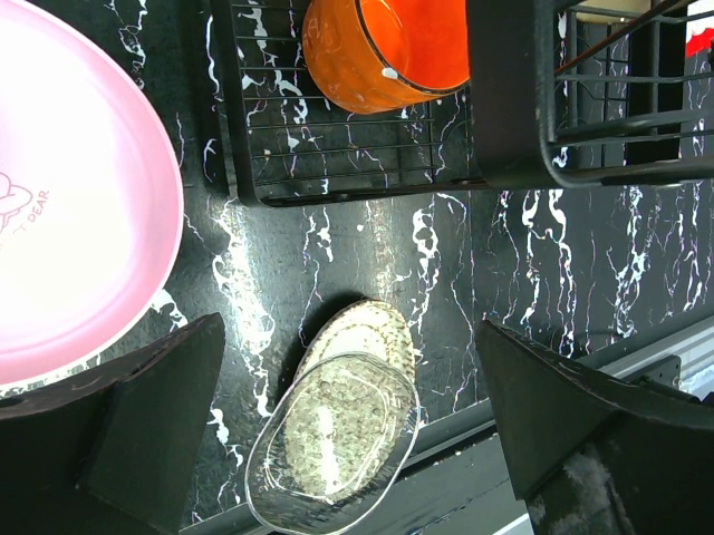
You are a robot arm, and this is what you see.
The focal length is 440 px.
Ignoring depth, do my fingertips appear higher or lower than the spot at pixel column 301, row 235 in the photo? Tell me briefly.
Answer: In the photo, the fingertips appear lower than the spot at pixel column 301, row 235.
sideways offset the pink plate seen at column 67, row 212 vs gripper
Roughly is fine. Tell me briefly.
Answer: Maybe 166 mm to the left.
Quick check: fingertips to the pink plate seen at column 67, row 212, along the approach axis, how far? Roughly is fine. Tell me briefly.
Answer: 103 mm along the approach axis.
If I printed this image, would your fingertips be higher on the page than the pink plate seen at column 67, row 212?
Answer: No.
